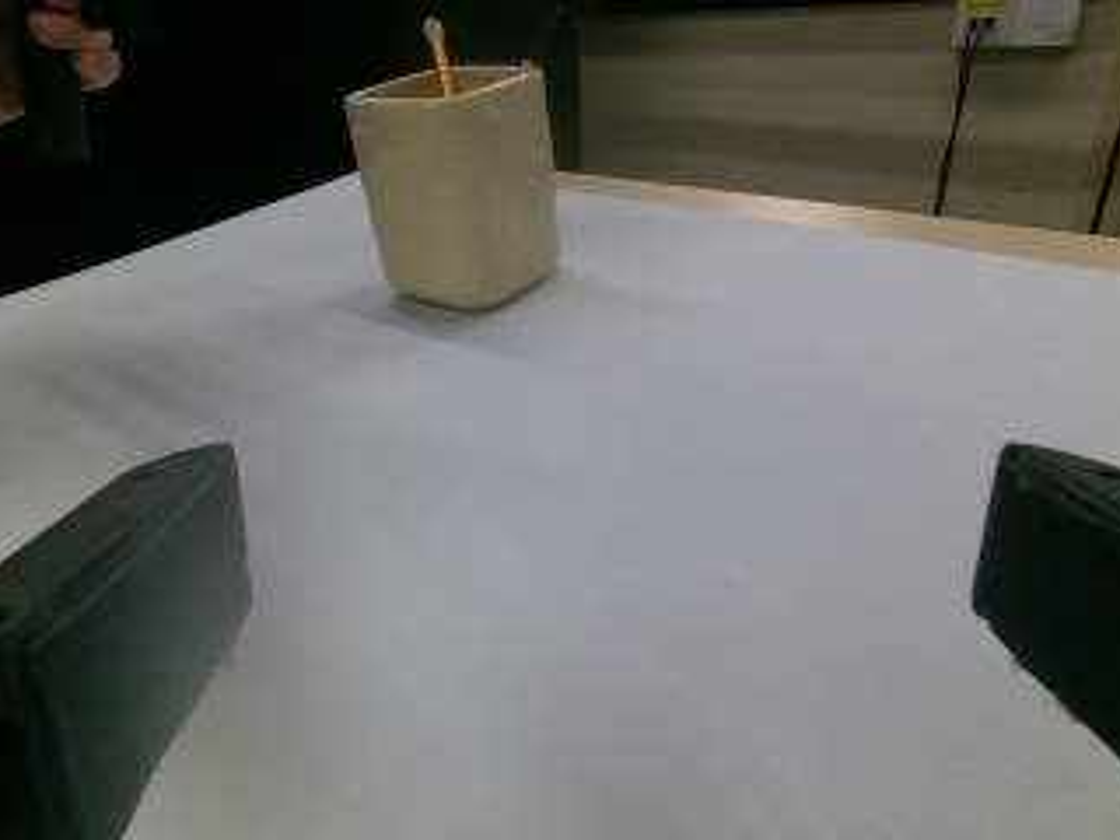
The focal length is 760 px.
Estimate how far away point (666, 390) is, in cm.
32.0
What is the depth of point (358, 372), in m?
0.369
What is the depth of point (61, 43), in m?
0.330
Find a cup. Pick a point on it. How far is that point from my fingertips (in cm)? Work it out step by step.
Where the fingertips would meet: at (600, 462), depth ≈ 11.2 cm
Cup: at (453, 148), depth ≈ 35.4 cm
Forward = object depth - fingertip depth = 35.4 - 11.2 = 24.2 cm
Right of the fingertips ≈ -4.9 cm
Down from the fingertips ≈ -13.2 cm
Straight-line distance = √(forward² + right² + down²) = √(24.2² + (-4.9)² + (-13.2)²) = 28.0 cm
